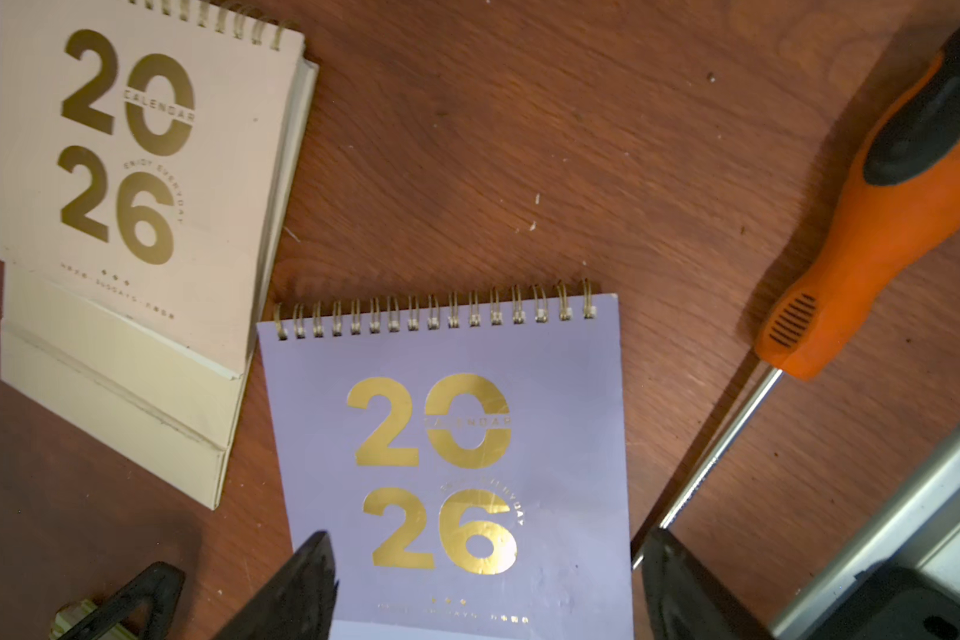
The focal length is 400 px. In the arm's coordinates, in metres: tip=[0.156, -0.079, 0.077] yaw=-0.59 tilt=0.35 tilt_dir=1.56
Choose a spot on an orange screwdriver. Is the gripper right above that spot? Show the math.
Orange screwdriver: at (902, 195)
Going straight down, the gripper lands at: (526, 442)
Offset right in the image ≈ 0.096 m
Offset up in the image ≈ 0.081 m
Image right, in the arm's axes = (cos(yaw), sin(yaw)) = (cos(-0.59), sin(-0.59)) = (0.831, -0.556)
Image up, in the arm's axes = (-sin(yaw), cos(yaw)) = (0.556, 0.831)
Move = offset right × image right + offset up × image up = 0.096 × (0.831, -0.556) + 0.081 × (0.556, 0.831) = (0.125, 0.014) m
Target = tip + move = (0.156, -0.079) + (0.125, 0.014) = (0.281, -0.065) m
Distance to move = √(0.125² + 0.014²) = 0.126 m
Lined up (within 0.02 m)? 0.126 ≥ 0.02, so no
